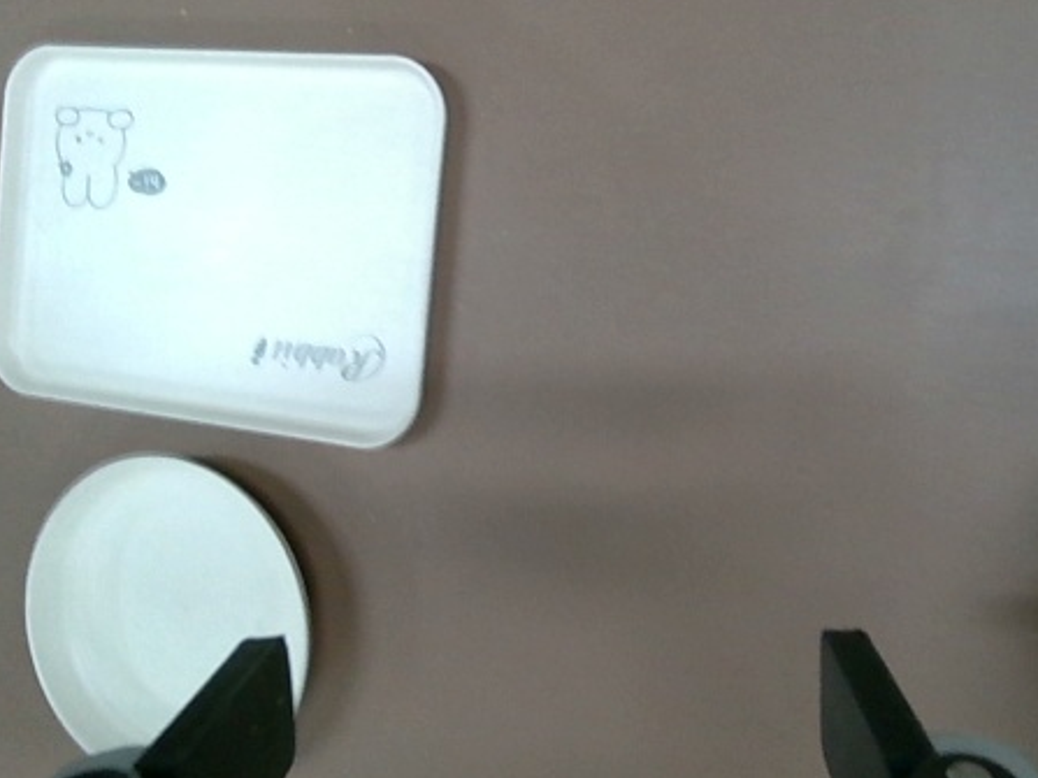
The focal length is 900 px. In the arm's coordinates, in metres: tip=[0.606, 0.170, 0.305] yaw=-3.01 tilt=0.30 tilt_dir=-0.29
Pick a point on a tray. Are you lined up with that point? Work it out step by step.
Tray: pixel (217, 238)
Where the gripper would land: (755, 440)
Offset right in the picture: about -0.317 m
Offset up in the picture: about 0.116 m
Picture right, in the arm's axes = (cos(yaw), sin(yaw)) = (cos(-3.01), sin(-3.01)) = (-0.991, -0.131)
Picture up, in the arm's axes = (-sin(yaw), cos(yaw)) = (0.131, -0.991)
Move = offset right * picture right + offset up * picture up = -0.317 * (-0.991, -0.131) + 0.116 * (0.131, -0.991) = (0.329, -0.073) m
Goal = tip + move = (0.606, 0.170) + (0.329, -0.073) = (0.935, 0.097) m
Distance to move = sqrt(0.329^2 + (-0.073)^2) = 0.337 m
Lined up (within 0.02 m)? 0.337 >= 0.02, so no
